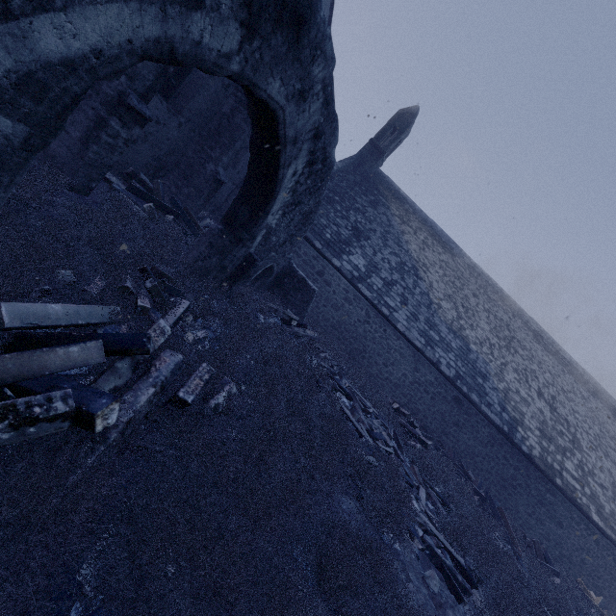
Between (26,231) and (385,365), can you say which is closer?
(26,231)

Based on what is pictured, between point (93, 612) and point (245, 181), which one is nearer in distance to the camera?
point (93, 612)

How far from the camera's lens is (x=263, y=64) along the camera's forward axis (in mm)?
3723

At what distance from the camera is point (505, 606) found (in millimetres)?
6027

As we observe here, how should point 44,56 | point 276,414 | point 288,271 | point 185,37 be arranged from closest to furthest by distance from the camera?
1. point 44,56
2. point 185,37
3. point 276,414
4. point 288,271

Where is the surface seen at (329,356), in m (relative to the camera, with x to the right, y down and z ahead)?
(0.82, 1.84, 11.63)

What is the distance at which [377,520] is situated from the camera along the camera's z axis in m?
5.16

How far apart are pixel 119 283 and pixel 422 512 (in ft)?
24.8

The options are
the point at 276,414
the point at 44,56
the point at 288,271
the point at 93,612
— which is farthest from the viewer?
the point at 288,271

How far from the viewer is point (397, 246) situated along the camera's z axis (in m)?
16.3

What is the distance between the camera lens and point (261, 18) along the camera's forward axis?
3.23 m

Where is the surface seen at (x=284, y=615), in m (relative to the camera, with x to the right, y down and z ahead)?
(-0.21, 2.70, 2.70)

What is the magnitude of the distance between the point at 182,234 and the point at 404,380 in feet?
35.7

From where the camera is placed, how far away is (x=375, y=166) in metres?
18.8

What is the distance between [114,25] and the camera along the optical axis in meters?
2.42

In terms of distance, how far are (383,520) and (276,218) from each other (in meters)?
6.57

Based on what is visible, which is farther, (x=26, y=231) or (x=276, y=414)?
(x=276, y=414)

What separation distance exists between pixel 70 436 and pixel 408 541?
5.51 metres

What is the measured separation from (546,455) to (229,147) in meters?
18.2

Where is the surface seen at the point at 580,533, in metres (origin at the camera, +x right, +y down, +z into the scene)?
(12.01, 9.93, 13.55)

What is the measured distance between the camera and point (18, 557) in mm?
1702

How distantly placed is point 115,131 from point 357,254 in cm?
1059

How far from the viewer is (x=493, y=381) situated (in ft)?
48.0
